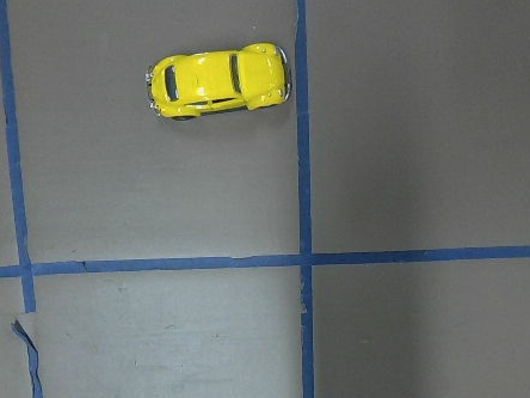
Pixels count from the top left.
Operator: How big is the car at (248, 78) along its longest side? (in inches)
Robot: Somewhere around 4.4 inches.
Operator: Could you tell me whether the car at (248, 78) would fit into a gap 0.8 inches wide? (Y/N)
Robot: N
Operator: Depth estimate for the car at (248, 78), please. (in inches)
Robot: It's about 16.8 inches away.
